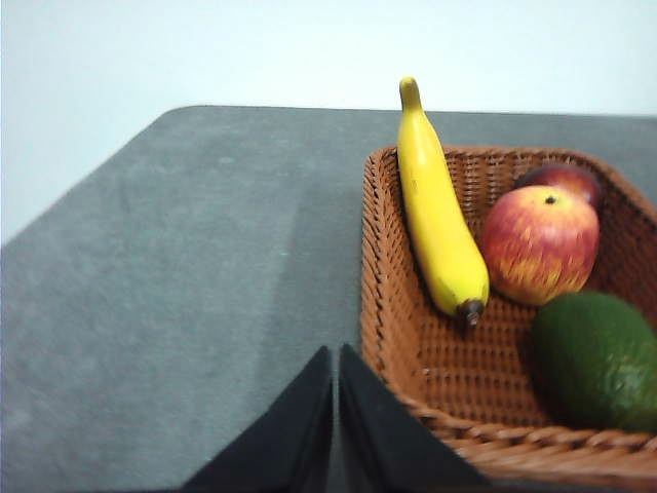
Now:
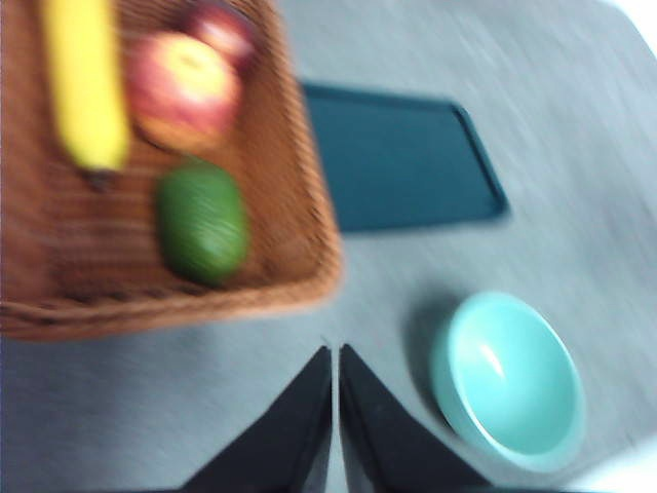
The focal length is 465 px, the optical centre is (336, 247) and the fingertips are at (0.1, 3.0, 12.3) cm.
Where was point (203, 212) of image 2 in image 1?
[612, 333]
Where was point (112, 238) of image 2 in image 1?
[482, 388]
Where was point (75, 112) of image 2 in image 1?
[442, 259]
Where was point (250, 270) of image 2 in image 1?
out of view
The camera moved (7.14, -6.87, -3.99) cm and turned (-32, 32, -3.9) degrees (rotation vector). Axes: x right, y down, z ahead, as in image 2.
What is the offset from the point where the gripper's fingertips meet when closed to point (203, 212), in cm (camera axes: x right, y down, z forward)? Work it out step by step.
Match in image 1: (612, 333)
Lens distortion: small
Corrected for the turn = (612, 333) rotated by (32, -32, 3.9) degrees = (328, 72)
Parallax in y = 72 − 212 = -140 px
Pixels from centre = 72 − 247 = -175 px
Depth = (focal length × move down − pixels from centre × move ahead) / parallax = (465 × (-6.87) − (-175) × (-3.99)) / (-140) = (-3194.55 − 698.25) / (-140) = -3892.8 / (-140) = 27.8 cm
Right of the camera = (x − centre x) × depth / focal length = (203 − 336) × 27.8 / 465 = -8.0 cm
Down from the camera = (y − centre y) × depth / focal length = (212 − 247) × 27.8 / 465 = -2.1 cm
Offset = (right, down, depth) − fingertips = (-8.0, -2.1, 27.8) − (0.1, 3.0, 12.3) = (-8.1, -5.1, 15.5) cm
Would closing now pinch that exact spot? no
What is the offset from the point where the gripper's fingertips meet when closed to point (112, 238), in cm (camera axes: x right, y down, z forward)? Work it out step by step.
Match in image 1: (482, 388)
Lens distortion: small
Corrected for the turn = (482, 388) rotated by (32, -32, 3.9) degrees = (207, 114)
Parallax in y = 114 − 238 = -124 px
Pixels from centre = 114 − 247 = -133 px
Depth = (focal length × move down − pixels from centre × move ahead) / parallax = (465 × (-6.87) − (-133) × (-3.99)) / (-124) = (-3194.55 − 530.67) / (-124) = -3725.22 / (-124) = 30.0 cm
Right of the camera ≈ -14.3 cm
Down from the camera ≈ -0.5 cm
Offset = (right, down, depth) − fingertips = (-14.3, -0.5, 30.0) − (0.1, 3.0, 12.3) = (-14.4, -3.5, 17.7) cm
Would closing now pinch that exact spot? no
